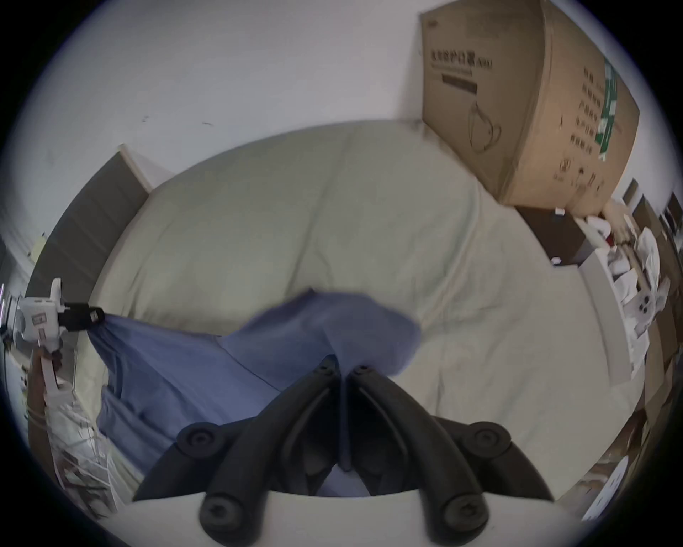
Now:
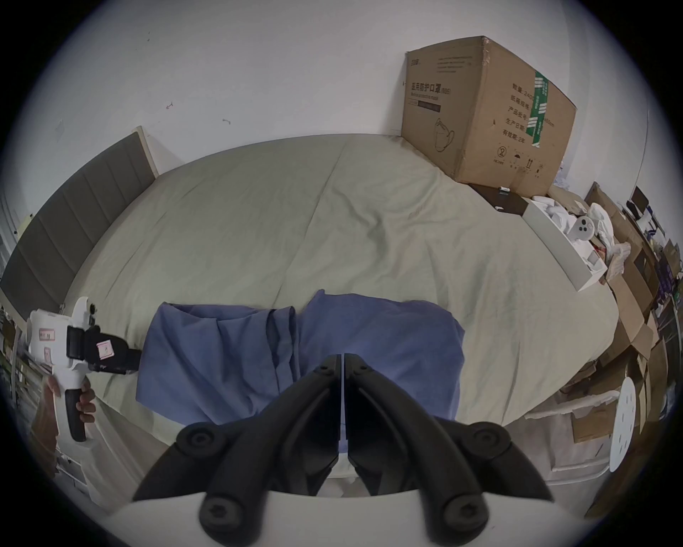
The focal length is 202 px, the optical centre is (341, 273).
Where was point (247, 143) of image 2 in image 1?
[236, 145]
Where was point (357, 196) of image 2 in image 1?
[349, 261]
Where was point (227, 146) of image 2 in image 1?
[215, 151]
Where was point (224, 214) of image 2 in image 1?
[186, 286]
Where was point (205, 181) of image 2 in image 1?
[181, 213]
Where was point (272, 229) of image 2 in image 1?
[228, 333]
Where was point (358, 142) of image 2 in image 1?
[365, 136]
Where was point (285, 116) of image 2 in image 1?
[274, 108]
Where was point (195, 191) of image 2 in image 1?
[168, 232]
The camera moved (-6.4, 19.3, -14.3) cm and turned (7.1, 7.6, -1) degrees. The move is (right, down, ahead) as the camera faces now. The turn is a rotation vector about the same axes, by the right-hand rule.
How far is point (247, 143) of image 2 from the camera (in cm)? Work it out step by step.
Same point in image 1: (236, 145)
Lens distortion: too large to triangulate
Estimated depth ≈ 87.0 cm
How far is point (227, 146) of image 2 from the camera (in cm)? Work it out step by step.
Same point in image 1: (215, 151)
Lens distortion: too large to triangulate
Estimated depth ≈ 85.5 cm
